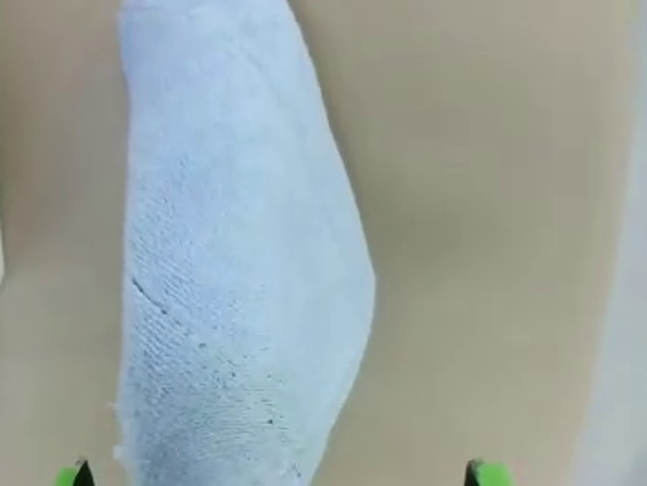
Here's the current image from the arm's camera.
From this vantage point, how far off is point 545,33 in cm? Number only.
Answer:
28.2
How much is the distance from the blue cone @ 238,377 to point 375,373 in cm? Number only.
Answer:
16.1
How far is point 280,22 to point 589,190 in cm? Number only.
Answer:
16.5
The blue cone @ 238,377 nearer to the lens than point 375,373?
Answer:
Yes
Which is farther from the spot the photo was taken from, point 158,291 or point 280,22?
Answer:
point 280,22
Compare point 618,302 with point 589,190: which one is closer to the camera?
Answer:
point 589,190
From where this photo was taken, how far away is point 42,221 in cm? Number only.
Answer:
29.0
